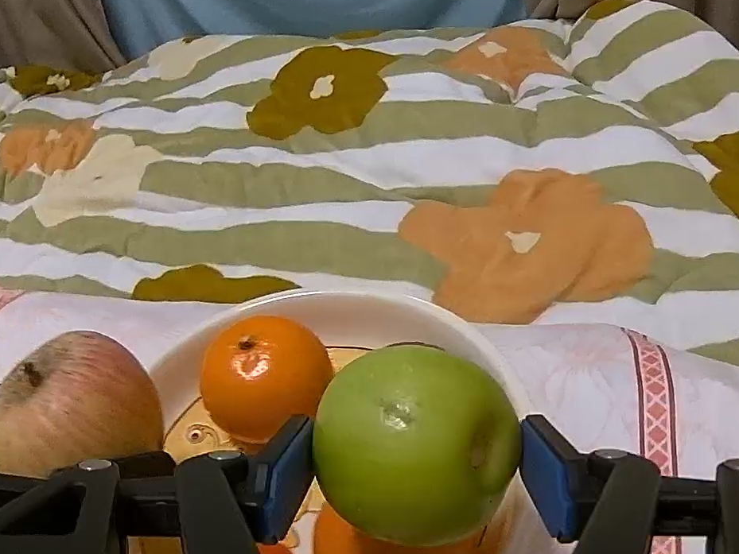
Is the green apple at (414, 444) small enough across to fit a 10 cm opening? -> Yes.
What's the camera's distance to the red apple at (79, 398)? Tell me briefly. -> 16.9 cm or so.
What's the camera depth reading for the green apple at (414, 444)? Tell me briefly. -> Its depth is about 11.7 cm.
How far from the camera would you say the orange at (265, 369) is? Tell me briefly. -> 24.6 cm.
